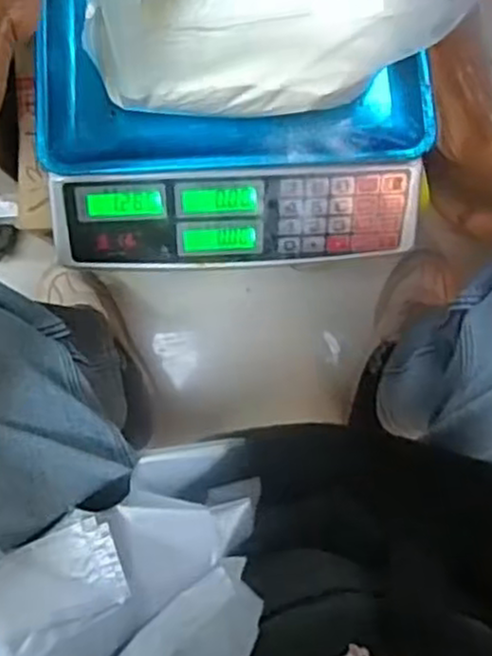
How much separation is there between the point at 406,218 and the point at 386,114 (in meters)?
0.092

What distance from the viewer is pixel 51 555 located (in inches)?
17.59

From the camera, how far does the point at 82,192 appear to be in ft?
1.713

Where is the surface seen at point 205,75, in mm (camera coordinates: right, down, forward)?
(-24, -148, 408)

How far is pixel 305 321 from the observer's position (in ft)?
2.964

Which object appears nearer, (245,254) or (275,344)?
(245,254)

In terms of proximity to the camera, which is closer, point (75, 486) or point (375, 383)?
point (75, 486)

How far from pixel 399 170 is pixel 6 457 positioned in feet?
1.084

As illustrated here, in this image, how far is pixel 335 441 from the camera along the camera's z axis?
0.566 meters

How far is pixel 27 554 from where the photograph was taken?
0.446 m

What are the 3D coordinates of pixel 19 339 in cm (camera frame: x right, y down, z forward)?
(-14.9, 0.7, 48.0)

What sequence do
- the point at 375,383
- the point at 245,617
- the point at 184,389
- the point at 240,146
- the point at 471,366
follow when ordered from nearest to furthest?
the point at 245,617 < the point at 240,146 < the point at 471,366 < the point at 375,383 < the point at 184,389

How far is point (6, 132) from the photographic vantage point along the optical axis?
571 millimetres

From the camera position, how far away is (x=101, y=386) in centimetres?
72.1

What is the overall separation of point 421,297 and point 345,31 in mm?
522

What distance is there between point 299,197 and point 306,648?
0.947 ft

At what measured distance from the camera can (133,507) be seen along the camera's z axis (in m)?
0.475

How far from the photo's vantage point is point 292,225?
1.809 ft

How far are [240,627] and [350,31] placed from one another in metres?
0.320

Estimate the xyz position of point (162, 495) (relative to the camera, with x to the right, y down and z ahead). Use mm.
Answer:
(-55, 105, 493)

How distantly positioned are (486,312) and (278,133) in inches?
8.12

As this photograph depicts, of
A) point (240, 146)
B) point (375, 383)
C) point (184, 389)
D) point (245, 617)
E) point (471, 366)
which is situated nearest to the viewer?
point (245, 617)

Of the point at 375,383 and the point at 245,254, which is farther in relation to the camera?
the point at 375,383
